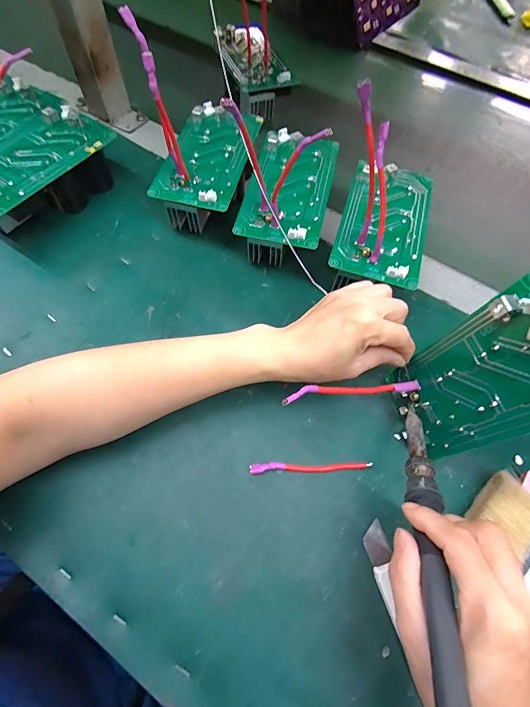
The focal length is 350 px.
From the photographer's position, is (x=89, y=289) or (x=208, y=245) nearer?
(x=89, y=289)

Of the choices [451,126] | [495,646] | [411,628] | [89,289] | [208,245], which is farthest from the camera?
[451,126]

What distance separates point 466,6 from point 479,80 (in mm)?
272

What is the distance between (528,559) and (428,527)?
4.56 inches

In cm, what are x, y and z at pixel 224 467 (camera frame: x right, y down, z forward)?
(-3.2, 9.2, 28.0)

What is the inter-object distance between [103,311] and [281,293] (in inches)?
6.89

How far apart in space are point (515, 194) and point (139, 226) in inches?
18.86

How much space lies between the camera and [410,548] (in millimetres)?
193

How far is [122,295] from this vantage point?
346mm

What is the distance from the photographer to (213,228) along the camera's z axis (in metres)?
0.394

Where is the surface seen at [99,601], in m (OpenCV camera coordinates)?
(-0.113, 0.169, 0.237)

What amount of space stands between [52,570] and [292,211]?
1.146 ft

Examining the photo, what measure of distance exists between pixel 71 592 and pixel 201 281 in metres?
0.276

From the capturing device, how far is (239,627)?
23.5 cm

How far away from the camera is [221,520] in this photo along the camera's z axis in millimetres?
263

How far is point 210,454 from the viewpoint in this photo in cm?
28.2

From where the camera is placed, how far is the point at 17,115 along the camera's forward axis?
37.2cm

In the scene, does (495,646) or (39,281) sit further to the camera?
(39,281)

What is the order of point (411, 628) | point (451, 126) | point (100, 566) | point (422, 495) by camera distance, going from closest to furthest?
1. point (411, 628)
2. point (422, 495)
3. point (100, 566)
4. point (451, 126)

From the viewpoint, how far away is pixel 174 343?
263 millimetres

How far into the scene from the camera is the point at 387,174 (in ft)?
1.190

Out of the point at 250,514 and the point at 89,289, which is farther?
the point at 89,289

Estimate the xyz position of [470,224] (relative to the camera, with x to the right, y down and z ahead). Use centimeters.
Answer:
(27.4, -17.2, 46.2)
